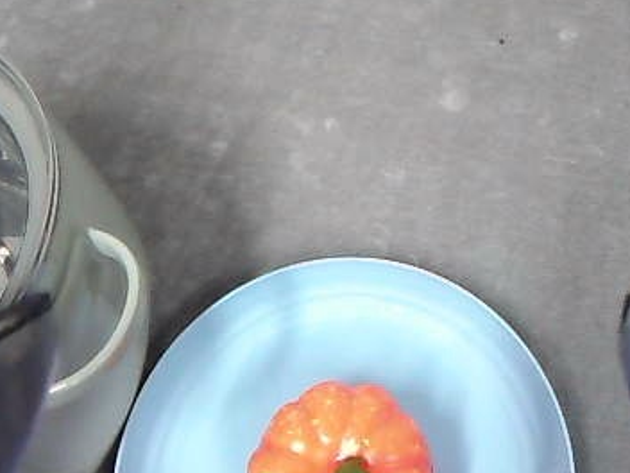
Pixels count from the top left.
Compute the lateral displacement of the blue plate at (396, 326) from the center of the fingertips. Around 2.8cm right.
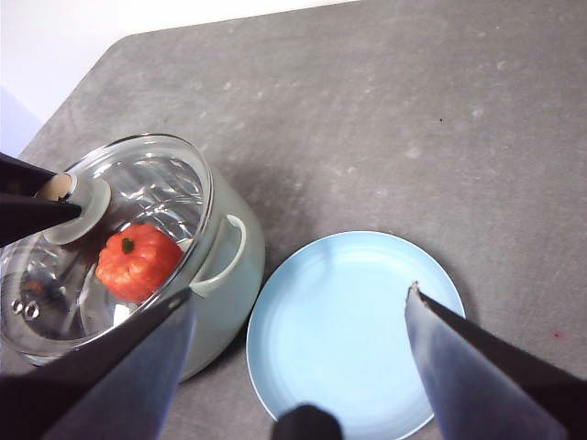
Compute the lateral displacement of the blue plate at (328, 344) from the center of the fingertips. Around 2.7cm right.
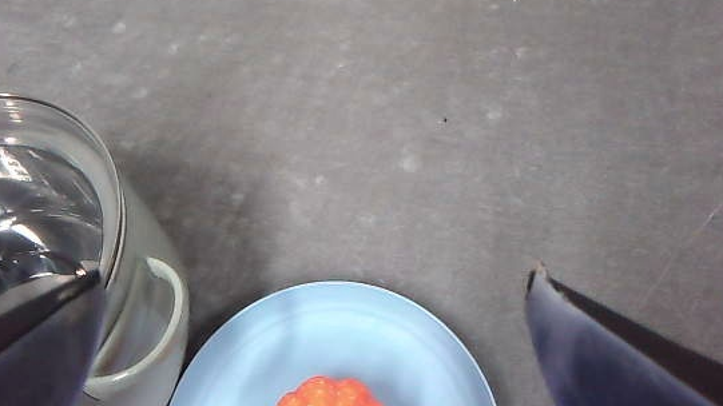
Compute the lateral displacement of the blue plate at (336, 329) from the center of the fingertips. Around 1.3cm right.
